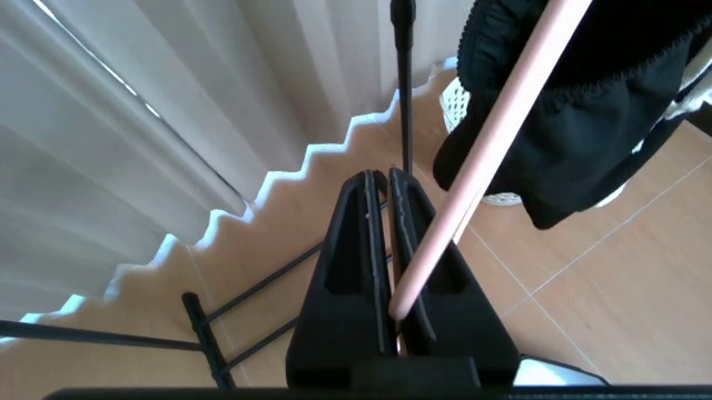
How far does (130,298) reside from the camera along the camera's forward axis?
4.184 ft

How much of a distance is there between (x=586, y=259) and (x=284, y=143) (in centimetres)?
103.1

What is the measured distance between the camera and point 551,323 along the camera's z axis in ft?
3.371

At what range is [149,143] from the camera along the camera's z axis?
3.075 ft

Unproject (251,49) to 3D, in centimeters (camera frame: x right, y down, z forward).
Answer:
(-25.3, -38.7, 91.5)

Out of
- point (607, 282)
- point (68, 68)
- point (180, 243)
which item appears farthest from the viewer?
point (180, 243)

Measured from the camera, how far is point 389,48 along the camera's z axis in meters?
1.196

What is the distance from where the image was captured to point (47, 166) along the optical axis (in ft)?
2.677

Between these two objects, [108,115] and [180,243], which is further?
[180,243]

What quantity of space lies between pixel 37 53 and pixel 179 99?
0.286 m

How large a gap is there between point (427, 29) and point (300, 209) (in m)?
0.766

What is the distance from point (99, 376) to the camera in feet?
3.860

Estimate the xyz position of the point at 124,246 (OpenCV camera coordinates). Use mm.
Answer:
(-724, 141, 1147)

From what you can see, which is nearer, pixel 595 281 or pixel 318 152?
pixel 595 281

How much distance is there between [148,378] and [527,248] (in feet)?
4.152

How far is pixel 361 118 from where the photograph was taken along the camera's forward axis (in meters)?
1.461

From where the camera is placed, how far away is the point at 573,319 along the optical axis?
1023 millimetres

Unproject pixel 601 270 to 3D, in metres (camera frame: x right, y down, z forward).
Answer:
(0.744, 0.206, 1.069)

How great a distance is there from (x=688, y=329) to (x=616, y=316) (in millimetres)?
166

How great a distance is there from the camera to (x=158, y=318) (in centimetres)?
122.5

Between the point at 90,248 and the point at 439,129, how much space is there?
48.35 inches

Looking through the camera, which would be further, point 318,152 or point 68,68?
point 318,152

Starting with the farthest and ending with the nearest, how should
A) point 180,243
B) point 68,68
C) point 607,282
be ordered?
point 180,243, point 607,282, point 68,68
